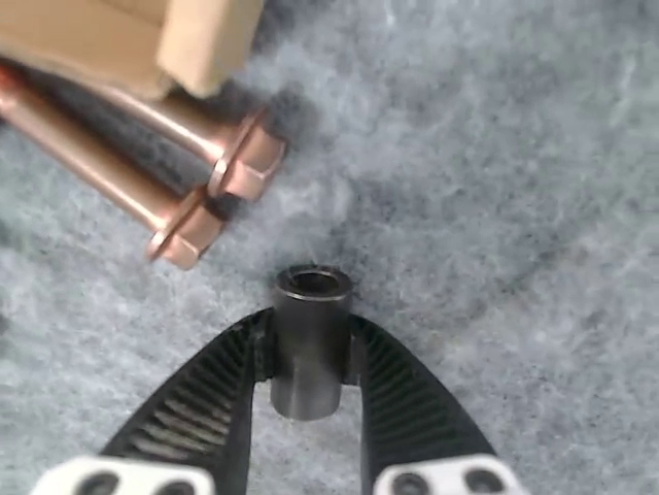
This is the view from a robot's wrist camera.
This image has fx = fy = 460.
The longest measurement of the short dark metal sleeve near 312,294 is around four centimetres.
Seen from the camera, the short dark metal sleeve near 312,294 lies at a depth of ten centimetres.
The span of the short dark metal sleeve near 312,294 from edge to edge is two centimetres.
